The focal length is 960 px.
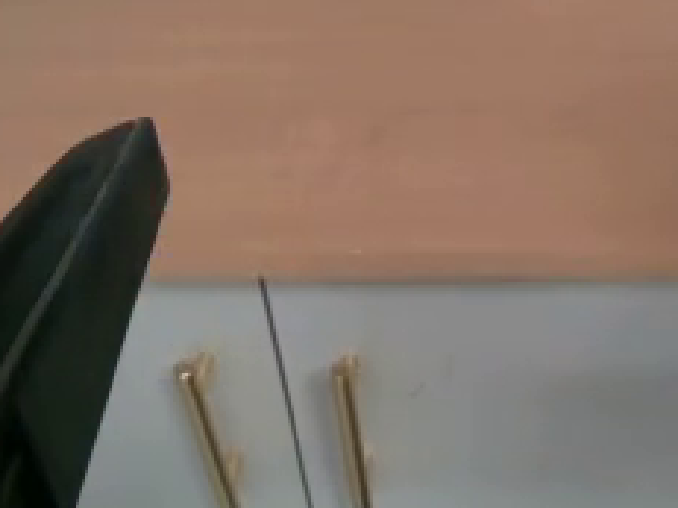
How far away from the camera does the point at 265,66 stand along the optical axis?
56.6 cm

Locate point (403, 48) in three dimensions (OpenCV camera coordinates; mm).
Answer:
(39, -124, 569)

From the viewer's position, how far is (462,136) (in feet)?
1.643

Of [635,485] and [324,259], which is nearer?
[324,259]

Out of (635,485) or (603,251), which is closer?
(603,251)

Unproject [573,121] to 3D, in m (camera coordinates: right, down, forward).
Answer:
(0.127, -0.071, 0.505)

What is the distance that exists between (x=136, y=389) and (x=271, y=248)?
0.148 m

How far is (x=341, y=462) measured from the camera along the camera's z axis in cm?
60.1

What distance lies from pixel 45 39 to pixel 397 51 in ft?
0.719

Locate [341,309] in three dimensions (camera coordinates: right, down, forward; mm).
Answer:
(2, 27, 487)

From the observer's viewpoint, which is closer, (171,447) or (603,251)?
(603,251)

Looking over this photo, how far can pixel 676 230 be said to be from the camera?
17.22 inches

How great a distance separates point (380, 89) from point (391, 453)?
8.64 inches

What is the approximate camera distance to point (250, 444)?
1.939 feet

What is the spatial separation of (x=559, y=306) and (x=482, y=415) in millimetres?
108

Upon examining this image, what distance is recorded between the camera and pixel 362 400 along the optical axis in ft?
1.802

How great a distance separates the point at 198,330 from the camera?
1.663ft

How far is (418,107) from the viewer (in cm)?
52.4

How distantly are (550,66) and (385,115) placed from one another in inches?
4.19

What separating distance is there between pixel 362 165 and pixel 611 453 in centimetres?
24.3

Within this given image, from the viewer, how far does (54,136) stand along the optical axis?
0.518m
